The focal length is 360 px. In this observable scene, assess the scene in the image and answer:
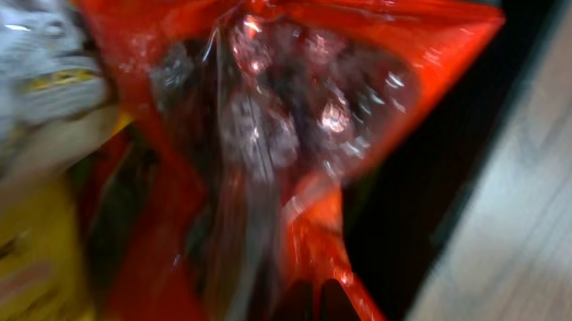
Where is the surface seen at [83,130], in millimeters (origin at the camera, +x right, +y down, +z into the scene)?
(-62, -9, 114)

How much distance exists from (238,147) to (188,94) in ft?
0.085

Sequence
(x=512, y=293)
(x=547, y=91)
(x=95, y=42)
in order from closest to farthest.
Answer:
(x=95, y=42), (x=547, y=91), (x=512, y=293)

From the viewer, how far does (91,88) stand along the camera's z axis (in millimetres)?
113

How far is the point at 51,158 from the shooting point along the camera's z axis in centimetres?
10.9

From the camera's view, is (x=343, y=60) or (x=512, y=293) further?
(x=512, y=293)

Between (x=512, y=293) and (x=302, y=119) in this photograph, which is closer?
(x=302, y=119)

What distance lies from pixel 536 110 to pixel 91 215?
21.6 centimetres

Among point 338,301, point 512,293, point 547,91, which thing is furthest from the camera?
point 512,293

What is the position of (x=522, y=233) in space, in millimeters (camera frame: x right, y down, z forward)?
(139, 43, 196)

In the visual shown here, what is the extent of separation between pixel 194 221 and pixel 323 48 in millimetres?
74

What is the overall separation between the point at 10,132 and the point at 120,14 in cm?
4.5

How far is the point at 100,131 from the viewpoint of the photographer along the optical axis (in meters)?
0.118

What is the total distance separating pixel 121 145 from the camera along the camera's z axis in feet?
0.432

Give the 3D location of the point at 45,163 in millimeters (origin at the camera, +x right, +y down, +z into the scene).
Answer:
(-70, 1, 108)

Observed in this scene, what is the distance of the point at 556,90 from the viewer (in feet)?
0.595

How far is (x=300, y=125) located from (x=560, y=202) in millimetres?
181

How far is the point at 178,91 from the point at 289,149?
4.2 cm

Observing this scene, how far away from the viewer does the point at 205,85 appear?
120 mm

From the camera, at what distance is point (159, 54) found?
0.118 m

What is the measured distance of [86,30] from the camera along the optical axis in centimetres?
11.1

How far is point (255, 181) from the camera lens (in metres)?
0.113

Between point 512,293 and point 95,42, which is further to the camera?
point 512,293
